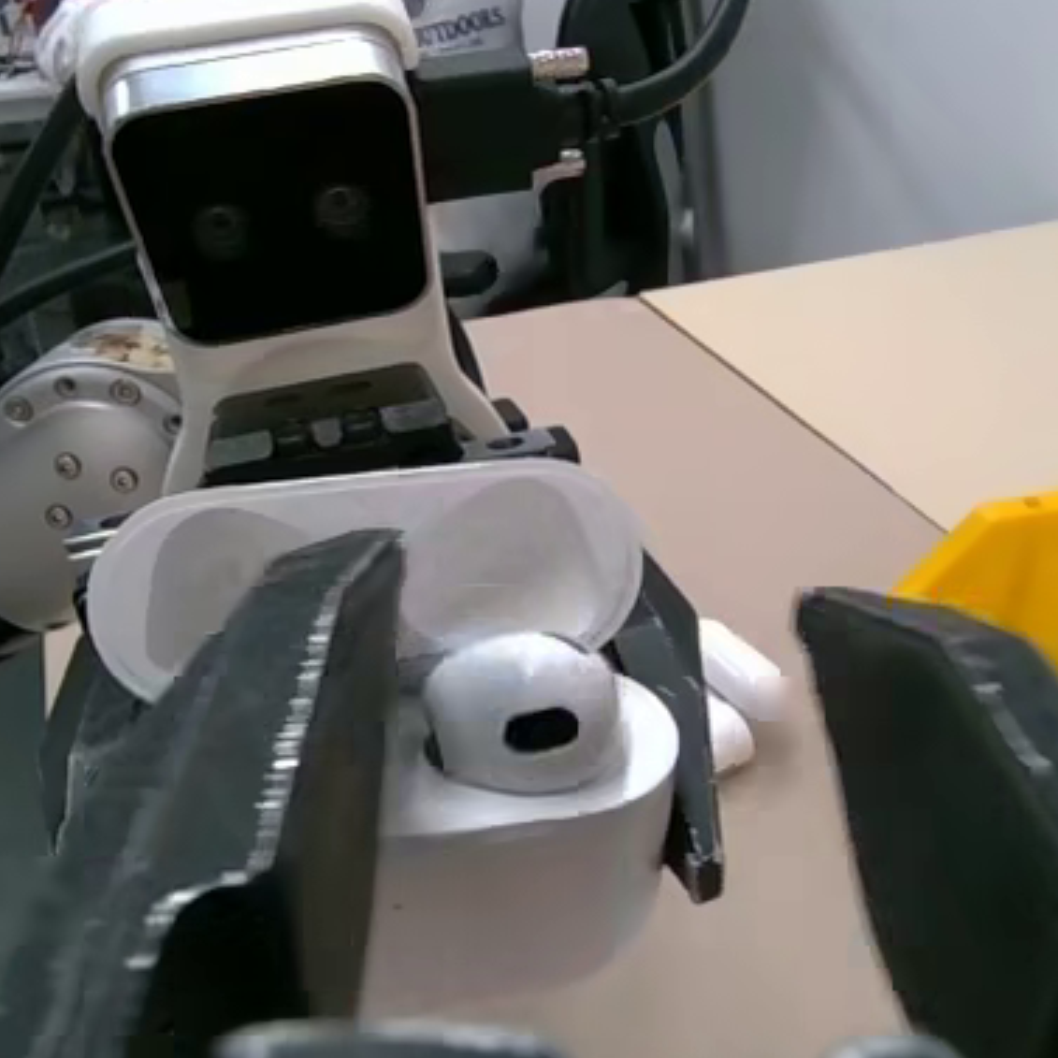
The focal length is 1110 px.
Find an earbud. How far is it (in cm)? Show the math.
Location: (523, 708)
Edge pixels: (428, 719), (619, 708)
Apparent size = √((619 − 428)² + (719 − 708)²) = 191 px
Real size ≈ 1.8 cm
Distance = focal length × real size ÷ apparent size = 1110 × 1.8 ÷ 191 = 10.5 cm
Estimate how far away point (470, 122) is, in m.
0.16
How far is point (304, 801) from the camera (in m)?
0.06
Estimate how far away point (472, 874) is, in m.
0.10
